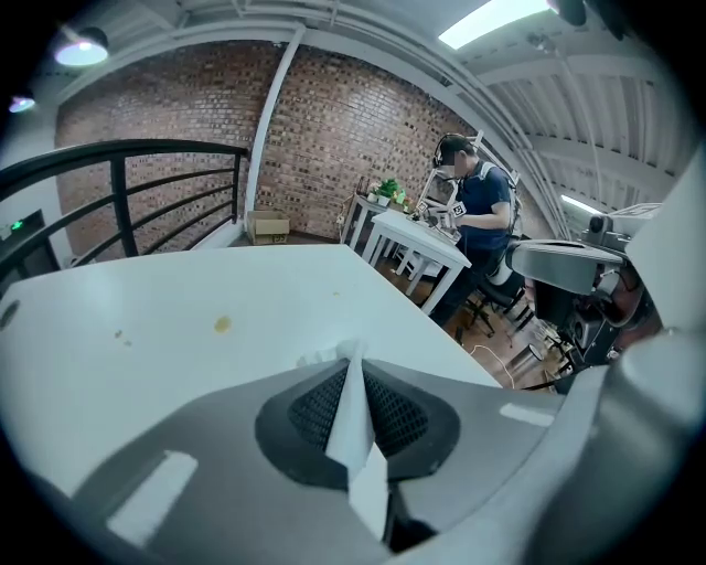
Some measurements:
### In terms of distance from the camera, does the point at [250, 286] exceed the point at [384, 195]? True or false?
false

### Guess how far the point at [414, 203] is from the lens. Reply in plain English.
The depth of the point at [414, 203] is 214 cm.

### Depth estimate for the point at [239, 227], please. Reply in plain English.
The camera sees the point at [239, 227] at a depth of 171 cm.

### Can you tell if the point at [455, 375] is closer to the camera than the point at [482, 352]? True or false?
true

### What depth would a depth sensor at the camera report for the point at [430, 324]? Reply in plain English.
Along the camera's viewing axis, the point at [430, 324] is 25 cm out.

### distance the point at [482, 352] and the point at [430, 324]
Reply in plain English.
distance from the point at [482, 352] to the point at [430, 324] is roughly 176 cm

